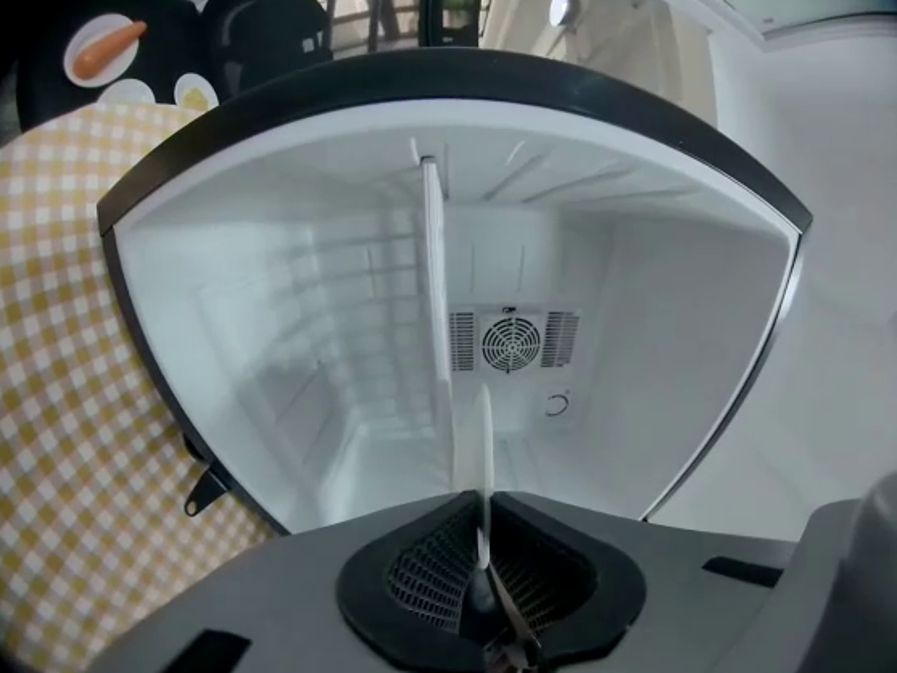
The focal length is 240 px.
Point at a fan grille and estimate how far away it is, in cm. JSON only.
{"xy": [512, 342], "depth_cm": 32.0}
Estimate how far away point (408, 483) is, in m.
0.332
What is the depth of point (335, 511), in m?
0.273
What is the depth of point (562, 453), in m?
0.378
